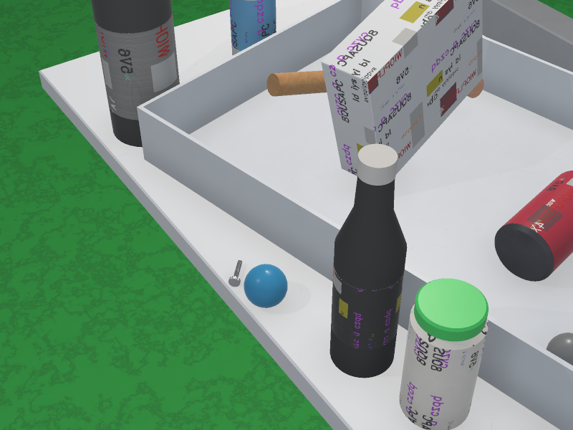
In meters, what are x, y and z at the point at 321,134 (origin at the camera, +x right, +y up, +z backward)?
(0.043, 0.099, -1.061)

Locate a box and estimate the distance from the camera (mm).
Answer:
(402, 74), 877 mm

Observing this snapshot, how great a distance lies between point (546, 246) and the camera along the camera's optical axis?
0.828 meters

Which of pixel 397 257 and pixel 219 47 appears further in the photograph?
pixel 219 47

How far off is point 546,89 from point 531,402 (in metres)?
0.456

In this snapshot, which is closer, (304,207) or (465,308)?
(465,308)

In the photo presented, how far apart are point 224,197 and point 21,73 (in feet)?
6.968

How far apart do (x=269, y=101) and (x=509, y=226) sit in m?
0.393

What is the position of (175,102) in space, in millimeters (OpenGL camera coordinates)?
(-130, 132, -1019)

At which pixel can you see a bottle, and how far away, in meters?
(368,270), 0.695 meters

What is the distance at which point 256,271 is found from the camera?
0.831 m

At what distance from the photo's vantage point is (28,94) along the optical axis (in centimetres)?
276.5

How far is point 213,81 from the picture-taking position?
1.051 metres

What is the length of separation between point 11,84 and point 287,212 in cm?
217.4

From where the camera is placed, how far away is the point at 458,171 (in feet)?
3.298

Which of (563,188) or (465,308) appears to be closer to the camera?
(465,308)

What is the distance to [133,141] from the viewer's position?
104.5 cm

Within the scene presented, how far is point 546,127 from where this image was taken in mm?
1069

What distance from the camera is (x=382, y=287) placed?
0.709 m
